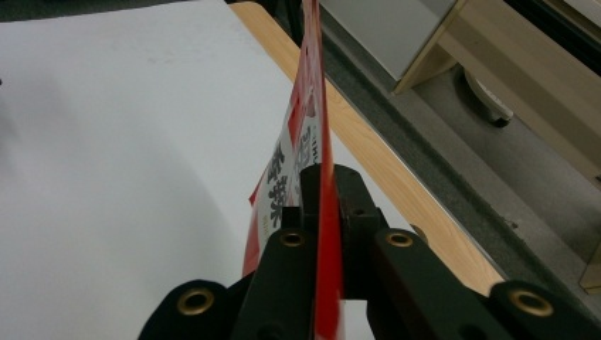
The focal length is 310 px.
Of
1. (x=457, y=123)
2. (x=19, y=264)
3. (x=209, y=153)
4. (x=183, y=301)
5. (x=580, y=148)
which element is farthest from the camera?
(x=457, y=123)

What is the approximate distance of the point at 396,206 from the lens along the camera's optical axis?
46.0 cm

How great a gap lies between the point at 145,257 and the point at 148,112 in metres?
0.192

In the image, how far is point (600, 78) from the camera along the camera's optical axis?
3.167 feet

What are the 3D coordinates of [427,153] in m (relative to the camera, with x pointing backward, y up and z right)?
(-1.398, 0.072, 0.580)

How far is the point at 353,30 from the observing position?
1.575m

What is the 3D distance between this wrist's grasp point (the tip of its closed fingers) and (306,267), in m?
0.052

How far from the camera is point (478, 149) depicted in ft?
4.940

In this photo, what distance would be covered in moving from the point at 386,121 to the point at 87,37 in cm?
122.9

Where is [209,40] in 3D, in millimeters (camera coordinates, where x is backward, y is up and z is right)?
(-505, 213, -150)

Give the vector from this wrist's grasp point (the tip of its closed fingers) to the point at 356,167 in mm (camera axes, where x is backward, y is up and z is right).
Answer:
(-340, 9, 74)

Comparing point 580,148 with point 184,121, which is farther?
point 580,148

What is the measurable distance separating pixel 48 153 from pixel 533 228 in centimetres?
166.2

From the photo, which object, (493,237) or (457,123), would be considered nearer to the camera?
(493,237)

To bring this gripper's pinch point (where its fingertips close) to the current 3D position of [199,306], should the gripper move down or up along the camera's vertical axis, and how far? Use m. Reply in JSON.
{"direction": "down", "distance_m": 0.019}

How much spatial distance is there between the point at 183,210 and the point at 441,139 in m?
1.400

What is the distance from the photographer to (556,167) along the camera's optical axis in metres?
1.602

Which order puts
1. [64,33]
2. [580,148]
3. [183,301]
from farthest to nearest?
1. [580,148]
2. [64,33]
3. [183,301]

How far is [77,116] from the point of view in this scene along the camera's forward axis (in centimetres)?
37.2

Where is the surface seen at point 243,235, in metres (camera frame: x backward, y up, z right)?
(-0.354, -0.076, -0.065)

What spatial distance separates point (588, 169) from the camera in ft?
3.534

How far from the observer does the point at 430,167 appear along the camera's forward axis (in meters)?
1.359

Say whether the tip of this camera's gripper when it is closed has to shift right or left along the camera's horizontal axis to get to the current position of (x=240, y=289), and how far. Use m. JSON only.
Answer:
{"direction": "left", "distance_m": 0.021}

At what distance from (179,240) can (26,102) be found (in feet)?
0.827

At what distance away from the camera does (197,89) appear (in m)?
0.446

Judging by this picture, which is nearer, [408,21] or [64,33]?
[64,33]

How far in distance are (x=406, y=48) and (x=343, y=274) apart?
1.524m
